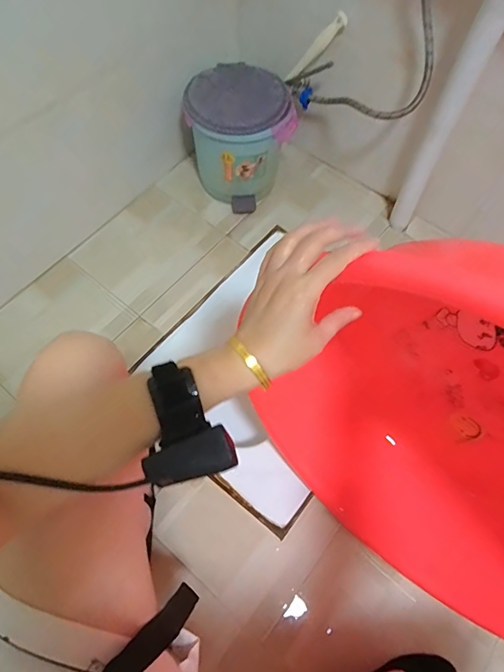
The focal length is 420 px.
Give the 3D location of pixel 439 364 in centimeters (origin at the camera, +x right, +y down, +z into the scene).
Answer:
(28.0, 4.2, 62.6)

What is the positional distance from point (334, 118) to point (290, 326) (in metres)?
0.940

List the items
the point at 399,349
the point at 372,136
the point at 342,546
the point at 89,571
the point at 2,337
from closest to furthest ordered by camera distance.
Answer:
the point at 89,571 → the point at 399,349 → the point at 342,546 → the point at 2,337 → the point at 372,136

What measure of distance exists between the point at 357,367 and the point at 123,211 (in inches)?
28.35

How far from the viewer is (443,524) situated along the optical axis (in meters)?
0.661

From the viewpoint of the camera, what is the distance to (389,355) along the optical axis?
27.20 inches

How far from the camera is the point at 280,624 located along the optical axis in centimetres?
70.9

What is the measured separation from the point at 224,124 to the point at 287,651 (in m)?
1.001

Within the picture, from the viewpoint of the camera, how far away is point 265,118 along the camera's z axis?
90.9cm

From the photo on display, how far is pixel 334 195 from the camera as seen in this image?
1.137 meters

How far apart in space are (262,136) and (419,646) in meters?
1.013

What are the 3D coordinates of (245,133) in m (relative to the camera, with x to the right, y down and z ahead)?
(-0.013, -0.432, 0.896)

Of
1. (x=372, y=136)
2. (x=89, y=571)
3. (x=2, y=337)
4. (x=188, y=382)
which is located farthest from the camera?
(x=372, y=136)

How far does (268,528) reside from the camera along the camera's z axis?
30.56 inches

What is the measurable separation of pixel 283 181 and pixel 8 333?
2.559 feet

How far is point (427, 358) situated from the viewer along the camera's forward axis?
64.1 centimetres

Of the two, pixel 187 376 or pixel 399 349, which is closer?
pixel 187 376

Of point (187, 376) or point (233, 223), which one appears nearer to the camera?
point (187, 376)

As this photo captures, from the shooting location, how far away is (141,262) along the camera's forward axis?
3.342 ft

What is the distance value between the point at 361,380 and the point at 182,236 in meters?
0.585

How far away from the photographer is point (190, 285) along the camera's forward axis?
994mm

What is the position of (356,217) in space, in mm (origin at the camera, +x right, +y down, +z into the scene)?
(285, -324, 1148)
